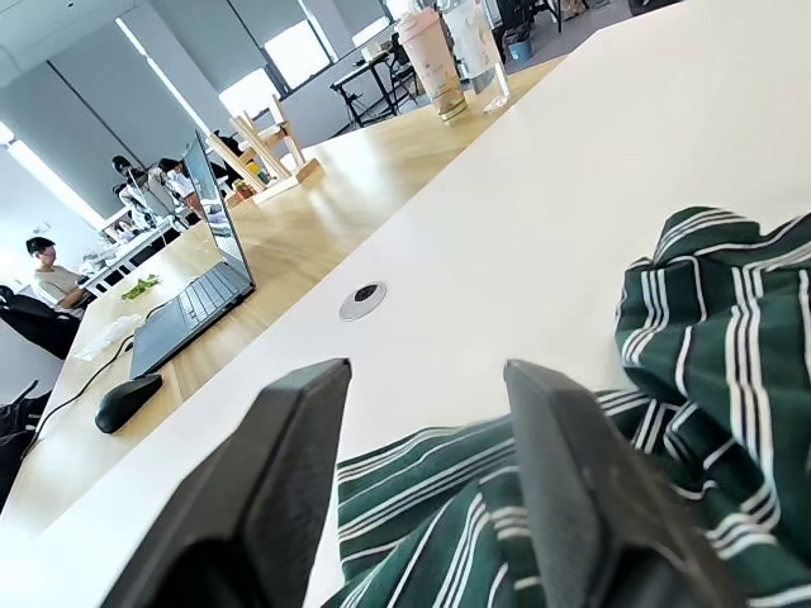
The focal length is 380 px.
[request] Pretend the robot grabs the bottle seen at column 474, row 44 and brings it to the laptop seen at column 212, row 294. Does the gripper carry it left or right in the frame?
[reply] left
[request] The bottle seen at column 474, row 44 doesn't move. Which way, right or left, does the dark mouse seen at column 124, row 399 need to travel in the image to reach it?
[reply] right
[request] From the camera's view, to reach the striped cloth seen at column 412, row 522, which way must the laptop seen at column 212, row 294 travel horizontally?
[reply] right
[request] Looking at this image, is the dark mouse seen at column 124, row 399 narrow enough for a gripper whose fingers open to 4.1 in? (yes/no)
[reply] yes
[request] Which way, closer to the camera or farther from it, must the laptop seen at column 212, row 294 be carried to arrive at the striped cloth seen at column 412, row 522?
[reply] closer
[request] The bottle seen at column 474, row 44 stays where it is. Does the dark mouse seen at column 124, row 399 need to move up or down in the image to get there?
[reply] up
